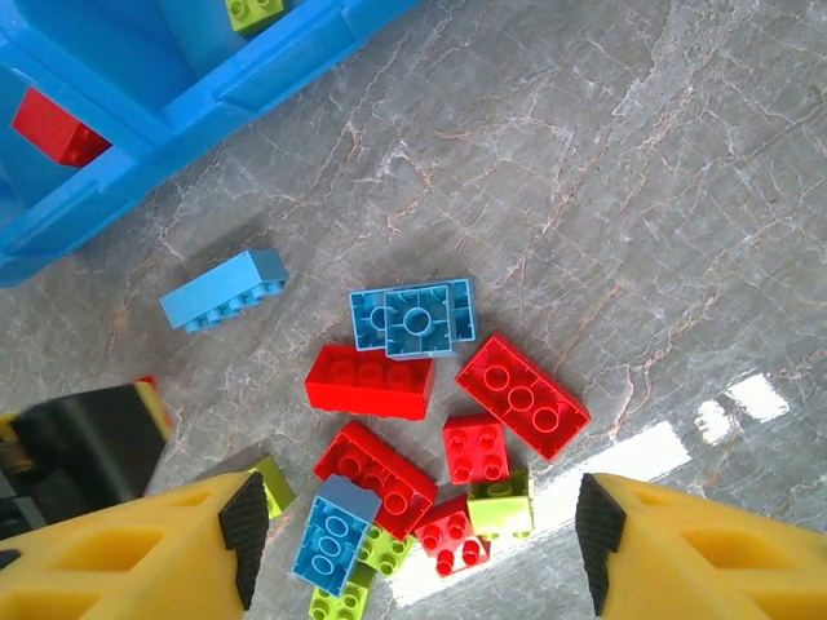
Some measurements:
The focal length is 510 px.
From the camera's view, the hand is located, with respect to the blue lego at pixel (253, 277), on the right.
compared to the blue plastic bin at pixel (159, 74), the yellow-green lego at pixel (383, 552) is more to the right in this shot.
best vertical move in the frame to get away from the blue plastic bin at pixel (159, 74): down
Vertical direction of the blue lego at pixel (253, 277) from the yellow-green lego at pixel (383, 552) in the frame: up
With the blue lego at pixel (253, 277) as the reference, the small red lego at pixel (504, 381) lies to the right in the picture.
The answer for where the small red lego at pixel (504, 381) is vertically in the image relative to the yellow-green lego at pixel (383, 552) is up.
